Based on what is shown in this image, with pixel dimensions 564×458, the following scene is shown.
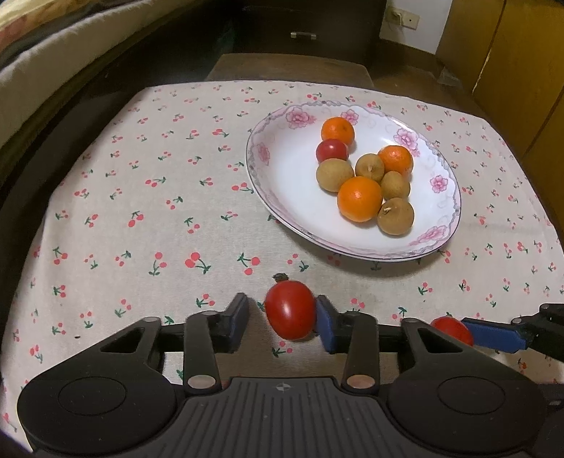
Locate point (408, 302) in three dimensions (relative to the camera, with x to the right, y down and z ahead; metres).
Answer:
(0.092, 0.053, 0.176)

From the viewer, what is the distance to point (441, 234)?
17.4 centimetres

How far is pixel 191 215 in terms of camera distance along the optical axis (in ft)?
0.671

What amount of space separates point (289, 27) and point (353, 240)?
943 millimetres

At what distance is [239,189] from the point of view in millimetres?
223

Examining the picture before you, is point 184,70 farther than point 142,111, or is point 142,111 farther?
point 184,70

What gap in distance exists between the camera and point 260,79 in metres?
0.371

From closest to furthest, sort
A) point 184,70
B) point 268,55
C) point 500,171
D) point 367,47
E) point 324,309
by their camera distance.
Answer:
point 324,309, point 500,171, point 268,55, point 184,70, point 367,47

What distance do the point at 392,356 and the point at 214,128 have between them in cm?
27.2

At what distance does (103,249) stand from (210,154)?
0.436ft

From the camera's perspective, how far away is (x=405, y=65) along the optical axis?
1138 millimetres

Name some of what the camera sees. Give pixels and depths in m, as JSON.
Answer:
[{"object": "red tomato", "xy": [290, 309], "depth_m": 0.140}, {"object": "cherry-print cloth", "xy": [157, 198], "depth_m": 0.212}, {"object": "white floral plate", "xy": [284, 198], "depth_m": 0.205}]

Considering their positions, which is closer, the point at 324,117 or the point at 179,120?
the point at 324,117

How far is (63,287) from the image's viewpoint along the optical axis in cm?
15.4

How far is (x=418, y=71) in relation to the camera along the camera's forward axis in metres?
1.122

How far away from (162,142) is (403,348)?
0.917 feet

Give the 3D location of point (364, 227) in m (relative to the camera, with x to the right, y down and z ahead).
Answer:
(0.064, -0.002, 0.202)

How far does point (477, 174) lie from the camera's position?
0.867 feet
